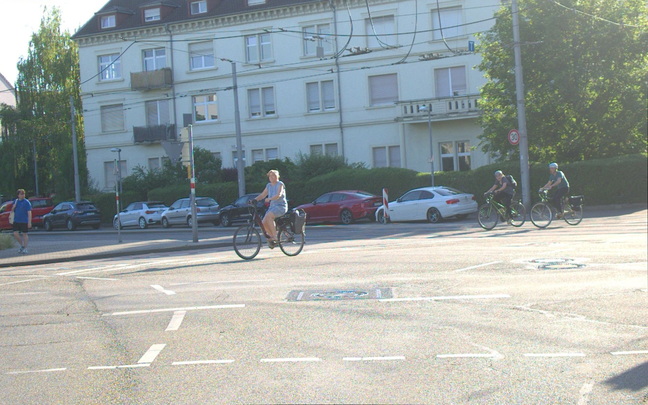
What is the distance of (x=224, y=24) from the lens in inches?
3000

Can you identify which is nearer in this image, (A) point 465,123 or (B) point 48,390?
(B) point 48,390

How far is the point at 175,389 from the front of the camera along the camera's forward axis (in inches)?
330

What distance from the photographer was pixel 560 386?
8.18m

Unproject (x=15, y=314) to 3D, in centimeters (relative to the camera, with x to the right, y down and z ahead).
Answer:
(-373, 140, 1409)

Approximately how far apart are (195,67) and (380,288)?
64035mm

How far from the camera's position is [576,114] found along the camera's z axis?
1920 inches

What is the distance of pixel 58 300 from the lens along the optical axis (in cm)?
1513

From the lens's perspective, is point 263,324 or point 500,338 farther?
point 263,324

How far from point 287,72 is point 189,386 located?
66.0 metres

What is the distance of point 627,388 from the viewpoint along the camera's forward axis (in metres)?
8.06

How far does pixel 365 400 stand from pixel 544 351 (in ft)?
7.90

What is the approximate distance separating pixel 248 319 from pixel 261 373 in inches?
129

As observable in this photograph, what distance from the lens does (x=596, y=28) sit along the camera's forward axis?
47.9 meters

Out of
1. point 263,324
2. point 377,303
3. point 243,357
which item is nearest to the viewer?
point 243,357

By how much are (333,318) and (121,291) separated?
474 centimetres

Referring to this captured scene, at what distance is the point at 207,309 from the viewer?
13173mm

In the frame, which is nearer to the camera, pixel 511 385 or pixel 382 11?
pixel 511 385

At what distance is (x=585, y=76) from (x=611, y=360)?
39.8 metres

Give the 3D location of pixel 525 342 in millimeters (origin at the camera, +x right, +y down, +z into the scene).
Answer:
(1796, 1263, 10179)

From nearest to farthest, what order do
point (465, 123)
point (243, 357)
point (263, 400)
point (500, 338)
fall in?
point (263, 400)
point (243, 357)
point (500, 338)
point (465, 123)

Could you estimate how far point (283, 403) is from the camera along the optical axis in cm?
779

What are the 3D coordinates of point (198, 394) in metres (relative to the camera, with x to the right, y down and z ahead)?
(-0.88, 1.39, 8.24)
